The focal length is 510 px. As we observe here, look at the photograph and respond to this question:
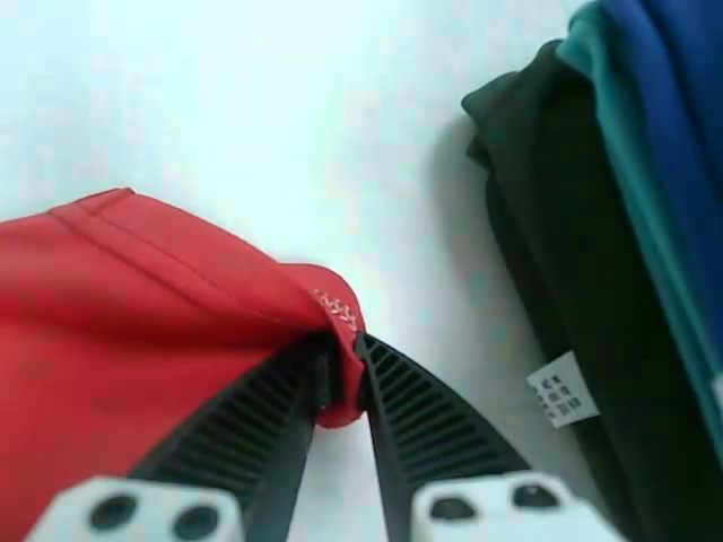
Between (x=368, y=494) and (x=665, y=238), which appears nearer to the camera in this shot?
(x=665, y=238)

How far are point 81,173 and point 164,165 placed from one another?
2.4 cm

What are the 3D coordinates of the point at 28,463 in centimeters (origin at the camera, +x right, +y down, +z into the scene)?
(-8.9, 5.0, 13.2)

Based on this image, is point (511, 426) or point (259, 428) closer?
point (259, 428)

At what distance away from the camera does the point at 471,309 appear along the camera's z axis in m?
0.134

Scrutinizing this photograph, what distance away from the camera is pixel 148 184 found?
142 millimetres

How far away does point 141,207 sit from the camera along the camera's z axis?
0.137 m

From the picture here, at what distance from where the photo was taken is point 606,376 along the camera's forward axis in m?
0.106

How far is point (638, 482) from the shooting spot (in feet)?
0.345

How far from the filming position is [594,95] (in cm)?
10.8

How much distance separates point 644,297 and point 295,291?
7.7 cm

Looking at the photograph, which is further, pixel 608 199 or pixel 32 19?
pixel 32 19

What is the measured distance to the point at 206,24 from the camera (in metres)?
0.145

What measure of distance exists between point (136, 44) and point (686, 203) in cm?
14.5

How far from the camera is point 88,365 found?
0.134 metres

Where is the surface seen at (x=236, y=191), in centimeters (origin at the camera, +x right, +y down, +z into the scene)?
(-3.7, -2.2, 14.1)

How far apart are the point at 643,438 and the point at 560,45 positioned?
83 mm
